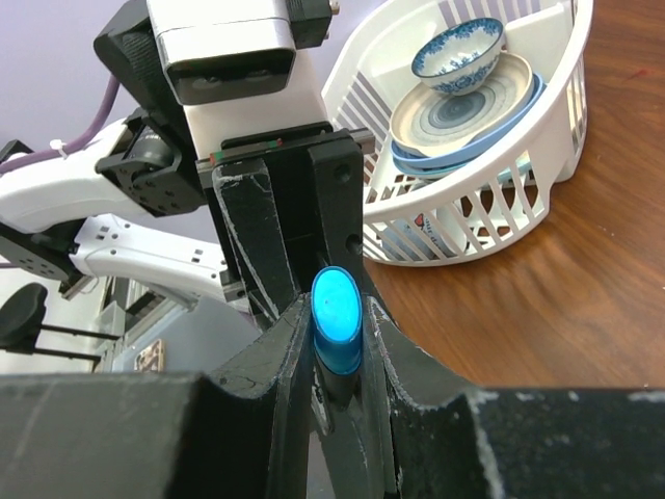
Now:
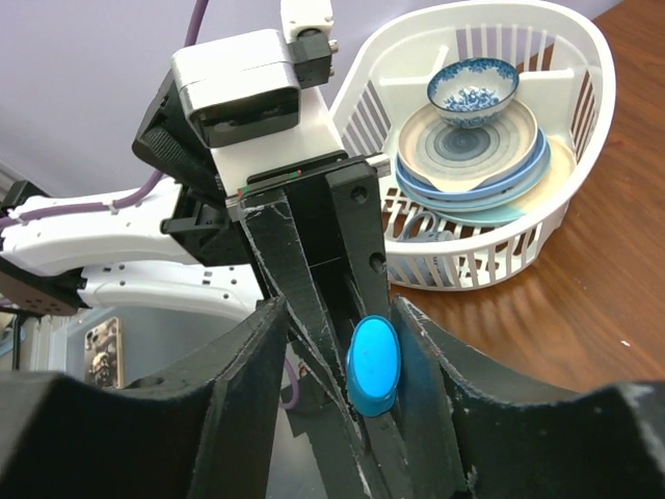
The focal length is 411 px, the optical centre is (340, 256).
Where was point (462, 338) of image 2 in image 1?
[475, 312]
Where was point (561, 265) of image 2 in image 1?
[582, 215]
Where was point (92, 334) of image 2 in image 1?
[141, 356]
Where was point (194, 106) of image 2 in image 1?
moved
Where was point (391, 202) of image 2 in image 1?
[394, 188]
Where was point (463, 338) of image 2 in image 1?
[476, 312]
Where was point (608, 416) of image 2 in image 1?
on the gripper
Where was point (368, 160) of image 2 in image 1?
moved
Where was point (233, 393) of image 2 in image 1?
on the gripper
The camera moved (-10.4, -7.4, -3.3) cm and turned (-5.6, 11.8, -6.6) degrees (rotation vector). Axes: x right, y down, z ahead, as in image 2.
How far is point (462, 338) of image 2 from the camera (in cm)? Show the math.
In image 1: (475, 312)
Lens distortion: small
Without the rotation = (475, 312) rotated by (5.6, -11.8, 6.6) degrees = (381, 280)
Disparity in x = 381 − 462 = -81 px
Pixels from centre = 381 − 340 = 41 px
Depth = (focal length × move right − pixels from centre × move ahead) ÷ disparity = (411 × (-10.4) − 41 × (-3.3)) ÷ (-81) = (-4274.4 − (-135.3)) ÷ (-81) = -4139.1 ÷ (-81) = 51.1 cm
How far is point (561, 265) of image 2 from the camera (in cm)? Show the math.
In image 1: (582, 215)
Lens distortion: small
Without the rotation = (582, 215) rotated by (5.6, -11.8, 6.6) degrees = (486, 201)
Disparity in x = 486 − 561 = -75 px
Pixels from centre = 486 − 340 = 146 px
Depth = (focal length × move right − pixels from centre × move ahead) ÷ disparity = (411 × (-10.4) − 146 × (-3.3)) ÷ (-75) = (-4274.4 − (-481.8)) ÷ (-75) = -3792.6 ÷ (-75) = 50.6 cm
